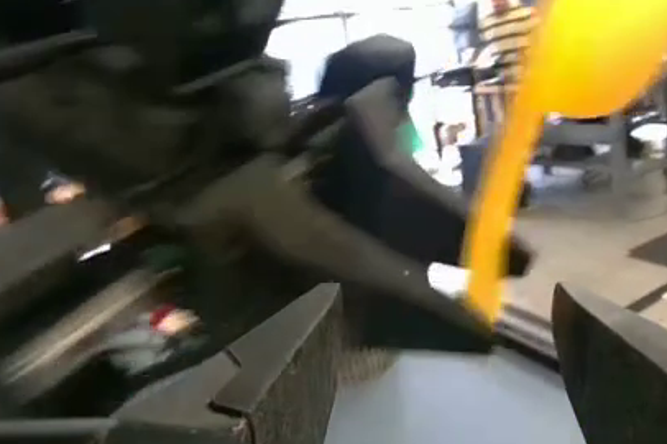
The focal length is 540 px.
you're the gripper. is the yellow cup at x=608, y=27 less than 10 centimeters from your fingertips?
A. No B. Yes

B

